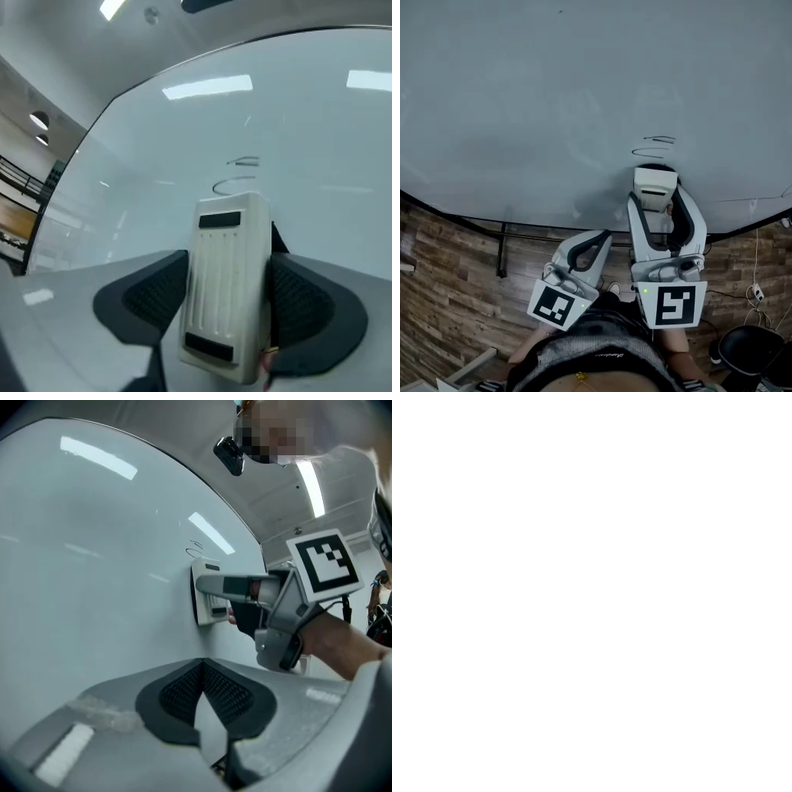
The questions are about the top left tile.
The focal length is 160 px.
In camera coordinates, the eraser at pixel x=225, y=282 has a depth of 8.9 centimetres.
With pixel x=251, y=76 set to zero depth, pixel x=99, y=43 sits at 125.1 centimetres.
From pixel x=154, y=236 to the eraser at pixel x=225, y=282 it is 11.2 centimetres.
